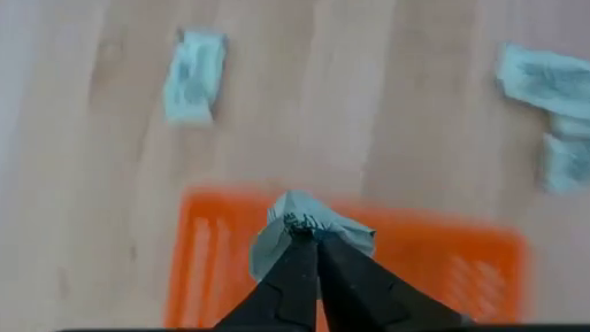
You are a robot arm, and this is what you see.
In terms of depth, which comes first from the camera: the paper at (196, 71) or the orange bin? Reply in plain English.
Weighing the paper at (196, 71) against the orange bin for camera distance, the nearer is the orange bin.
